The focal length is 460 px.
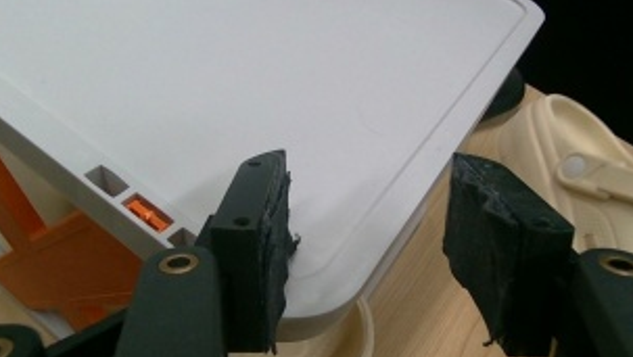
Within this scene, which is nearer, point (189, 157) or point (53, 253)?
point (189, 157)

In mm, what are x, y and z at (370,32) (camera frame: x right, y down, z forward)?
(22, -59, 184)

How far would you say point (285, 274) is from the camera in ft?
0.295

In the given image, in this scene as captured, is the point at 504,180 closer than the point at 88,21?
Yes

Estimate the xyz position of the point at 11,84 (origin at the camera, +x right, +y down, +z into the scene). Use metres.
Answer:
(-0.082, -0.025, 0.122)

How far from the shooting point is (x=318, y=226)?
11.1 centimetres

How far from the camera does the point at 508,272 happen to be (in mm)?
75

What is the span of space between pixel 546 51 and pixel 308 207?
2.484 feet

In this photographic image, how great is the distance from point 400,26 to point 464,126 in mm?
64

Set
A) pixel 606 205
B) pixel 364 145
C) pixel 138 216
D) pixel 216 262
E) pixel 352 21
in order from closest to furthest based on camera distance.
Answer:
pixel 216 262
pixel 138 216
pixel 364 145
pixel 352 21
pixel 606 205

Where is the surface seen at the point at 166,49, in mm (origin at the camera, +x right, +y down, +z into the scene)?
(-48, -42, 148)

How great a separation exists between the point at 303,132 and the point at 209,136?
2.7 centimetres

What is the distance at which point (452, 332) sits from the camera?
0.971ft

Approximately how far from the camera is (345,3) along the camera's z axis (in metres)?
0.198

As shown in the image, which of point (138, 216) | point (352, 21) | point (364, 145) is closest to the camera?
point (138, 216)

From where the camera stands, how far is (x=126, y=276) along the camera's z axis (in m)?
0.130

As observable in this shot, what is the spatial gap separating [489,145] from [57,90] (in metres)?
0.400

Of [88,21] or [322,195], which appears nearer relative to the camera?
[322,195]

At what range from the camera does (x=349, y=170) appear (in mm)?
127

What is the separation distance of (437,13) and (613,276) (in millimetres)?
173

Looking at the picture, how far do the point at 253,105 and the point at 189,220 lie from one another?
49mm

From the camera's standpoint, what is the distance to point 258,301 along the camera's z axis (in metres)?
0.074

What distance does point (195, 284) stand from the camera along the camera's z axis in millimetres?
65
